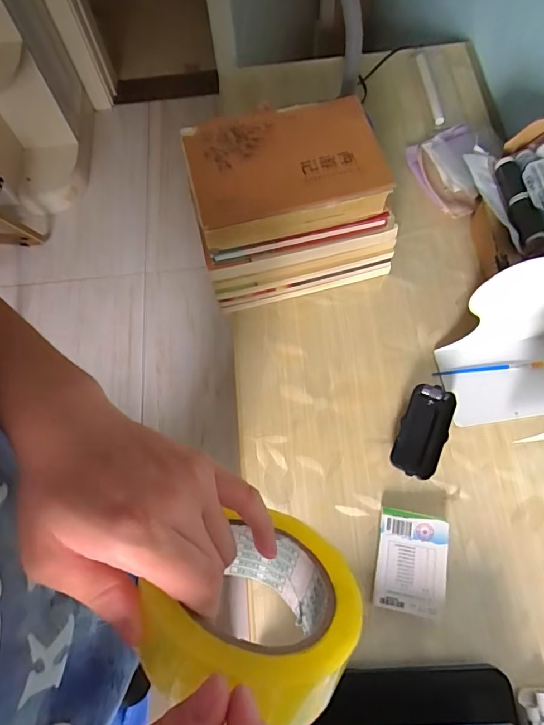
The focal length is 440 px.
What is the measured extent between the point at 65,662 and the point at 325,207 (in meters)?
0.455

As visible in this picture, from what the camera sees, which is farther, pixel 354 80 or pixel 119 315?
pixel 119 315

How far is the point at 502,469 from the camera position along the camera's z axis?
1.695 ft

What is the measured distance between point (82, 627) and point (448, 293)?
1.811 ft

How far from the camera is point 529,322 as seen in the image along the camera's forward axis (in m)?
0.537

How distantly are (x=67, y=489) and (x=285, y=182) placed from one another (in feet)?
1.338

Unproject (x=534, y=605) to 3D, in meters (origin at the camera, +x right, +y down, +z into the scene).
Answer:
(0.278, 0.258, 0.465)

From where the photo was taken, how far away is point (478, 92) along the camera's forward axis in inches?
29.48

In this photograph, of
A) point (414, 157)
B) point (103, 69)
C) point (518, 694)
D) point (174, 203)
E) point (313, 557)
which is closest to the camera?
point (313, 557)

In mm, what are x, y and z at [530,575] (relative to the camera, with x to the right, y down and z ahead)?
(280, 231, 475)

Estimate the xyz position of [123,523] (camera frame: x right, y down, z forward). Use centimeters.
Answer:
(-6.3, 6.8, 18.4)

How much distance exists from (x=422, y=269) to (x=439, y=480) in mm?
295

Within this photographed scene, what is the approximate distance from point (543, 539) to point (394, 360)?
0.259m

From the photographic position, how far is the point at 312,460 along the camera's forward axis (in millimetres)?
527

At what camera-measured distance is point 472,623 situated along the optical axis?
0.459 metres

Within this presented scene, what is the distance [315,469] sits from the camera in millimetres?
523

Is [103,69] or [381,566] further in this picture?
[103,69]

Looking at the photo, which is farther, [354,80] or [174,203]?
[174,203]

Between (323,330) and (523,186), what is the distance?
27.2 cm

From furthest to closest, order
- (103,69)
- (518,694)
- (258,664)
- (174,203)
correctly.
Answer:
(103,69) > (174,203) > (518,694) > (258,664)

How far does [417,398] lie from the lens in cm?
53.9

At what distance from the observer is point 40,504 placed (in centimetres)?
19.4

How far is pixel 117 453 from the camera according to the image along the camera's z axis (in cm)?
21.2
